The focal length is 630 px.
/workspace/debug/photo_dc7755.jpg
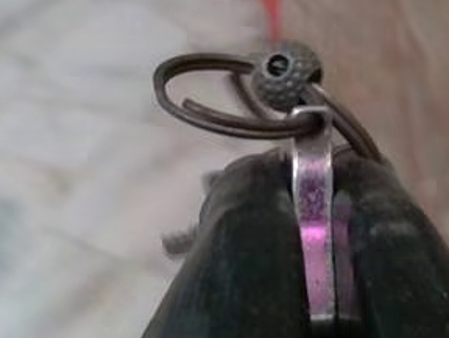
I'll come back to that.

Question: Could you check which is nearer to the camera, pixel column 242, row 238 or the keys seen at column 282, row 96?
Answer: pixel column 242, row 238

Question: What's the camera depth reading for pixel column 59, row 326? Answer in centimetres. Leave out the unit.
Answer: 98.2

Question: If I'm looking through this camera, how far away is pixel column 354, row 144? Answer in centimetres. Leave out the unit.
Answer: 9.1

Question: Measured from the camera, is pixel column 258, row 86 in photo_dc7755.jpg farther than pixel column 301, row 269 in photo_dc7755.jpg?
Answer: Yes

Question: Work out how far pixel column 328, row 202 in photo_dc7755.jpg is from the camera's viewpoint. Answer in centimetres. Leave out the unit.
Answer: 8.2

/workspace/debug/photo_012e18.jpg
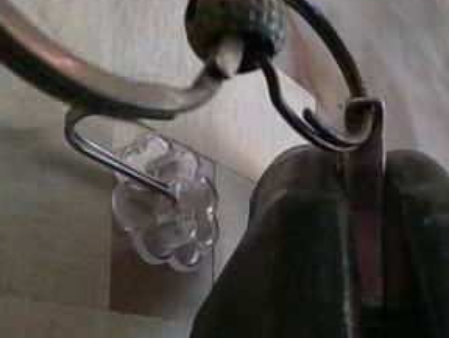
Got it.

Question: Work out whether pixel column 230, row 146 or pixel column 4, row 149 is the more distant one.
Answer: pixel column 230, row 146

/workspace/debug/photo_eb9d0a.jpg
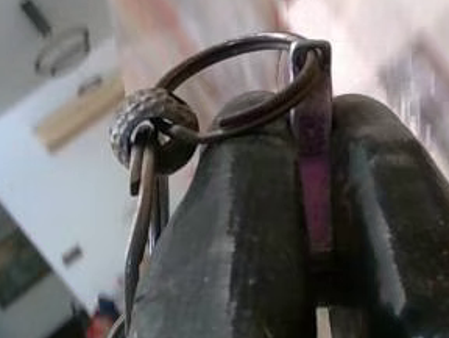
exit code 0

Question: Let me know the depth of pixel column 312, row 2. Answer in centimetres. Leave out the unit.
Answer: 17.4

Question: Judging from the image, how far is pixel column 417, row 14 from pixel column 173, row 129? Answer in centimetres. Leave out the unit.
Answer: 6.9

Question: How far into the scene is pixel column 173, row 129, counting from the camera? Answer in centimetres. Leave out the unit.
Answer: 8.6

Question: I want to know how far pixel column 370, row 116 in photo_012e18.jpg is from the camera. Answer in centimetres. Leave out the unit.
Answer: 8.9

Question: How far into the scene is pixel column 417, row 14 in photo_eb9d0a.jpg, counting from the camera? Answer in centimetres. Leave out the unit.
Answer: 12.8

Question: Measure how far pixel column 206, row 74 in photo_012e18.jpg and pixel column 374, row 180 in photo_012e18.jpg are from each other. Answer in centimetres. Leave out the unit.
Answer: 2.7

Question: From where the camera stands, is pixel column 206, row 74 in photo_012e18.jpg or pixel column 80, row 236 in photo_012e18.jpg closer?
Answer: pixel column 206, row 74 in photo_012e18.jpg

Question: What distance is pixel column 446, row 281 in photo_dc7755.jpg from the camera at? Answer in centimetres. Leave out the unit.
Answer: 6.2

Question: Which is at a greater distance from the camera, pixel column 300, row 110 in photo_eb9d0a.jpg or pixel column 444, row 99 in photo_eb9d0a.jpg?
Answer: pixel column 444, row 99 in photo_eb9d0a.jpg

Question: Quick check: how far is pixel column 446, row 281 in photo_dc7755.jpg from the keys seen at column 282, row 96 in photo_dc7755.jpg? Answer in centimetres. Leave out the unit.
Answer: 4.0

